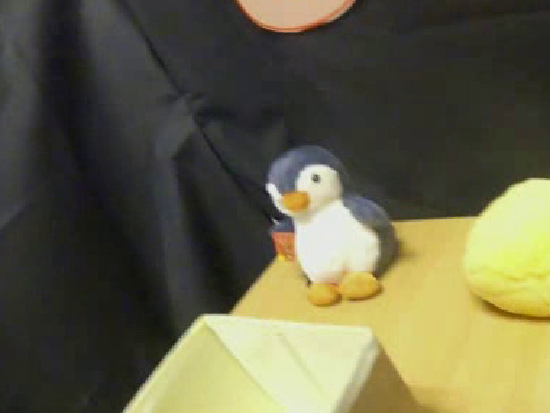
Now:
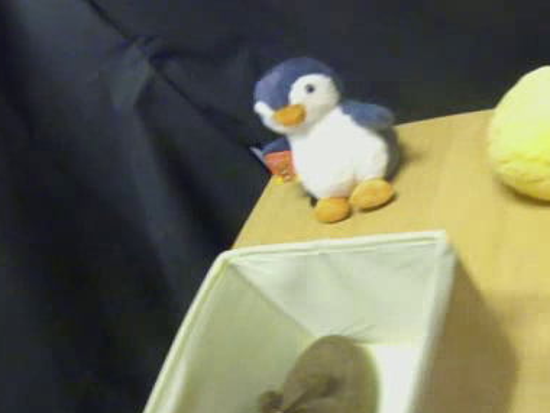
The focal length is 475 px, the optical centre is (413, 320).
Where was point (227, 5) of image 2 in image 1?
[270, 73]
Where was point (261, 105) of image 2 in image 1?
[272, 186]
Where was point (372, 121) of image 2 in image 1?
[368, 217]
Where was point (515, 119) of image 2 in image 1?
[488, 231]
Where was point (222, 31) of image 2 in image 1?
[263, 101]
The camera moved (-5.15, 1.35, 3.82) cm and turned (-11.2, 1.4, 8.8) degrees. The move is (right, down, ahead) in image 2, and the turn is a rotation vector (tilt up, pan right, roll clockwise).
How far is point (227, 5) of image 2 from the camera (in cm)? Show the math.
Same point in image 1: (270, 73)
Lens distortion: too large to triangulate
Estimated depth ~ 60.0 cm
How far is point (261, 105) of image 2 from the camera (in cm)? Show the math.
Same point in image 1: (272, 186)
Lens distortion: too large to triangulate
Estimated depth ~ 45.0 cm
